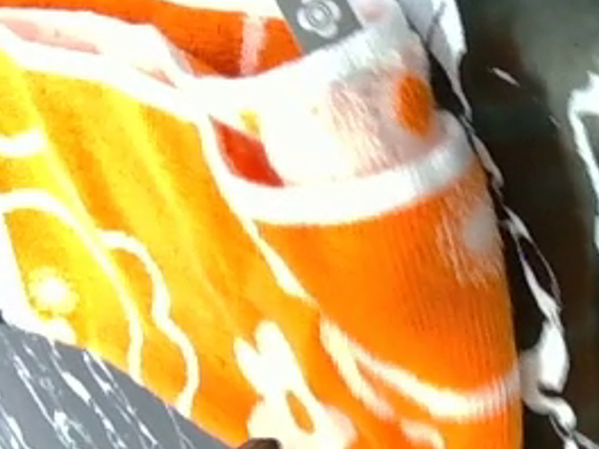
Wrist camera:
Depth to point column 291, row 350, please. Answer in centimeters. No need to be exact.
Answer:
23
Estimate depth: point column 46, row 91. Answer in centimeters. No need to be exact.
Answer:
27
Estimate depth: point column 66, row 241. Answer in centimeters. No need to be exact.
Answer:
31
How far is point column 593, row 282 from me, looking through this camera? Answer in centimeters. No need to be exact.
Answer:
16
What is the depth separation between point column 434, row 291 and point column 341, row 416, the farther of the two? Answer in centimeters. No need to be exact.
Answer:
6
